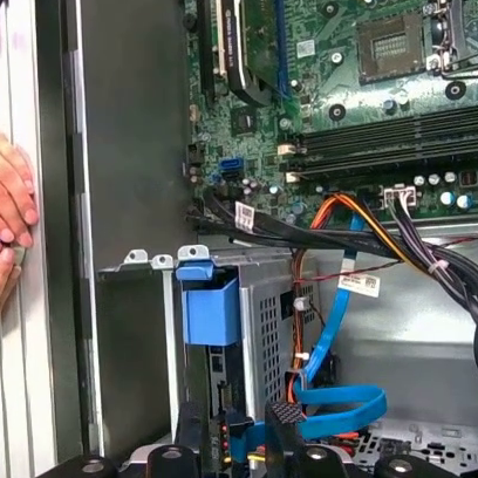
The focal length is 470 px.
Please tell me the depth of the motherboard as seen from the camera. [centimeters]
Answer: Somewhere near 32.0 cm.
Jaw opening for the blue plastic block seen at (210, 308)? [centimeters]
Answer: Probably around 2.7 cm.
For this image, determine the depth of the blue plastic block seen at (210, 308). [centimeters]
Answer: It's about 22.2 cm away.
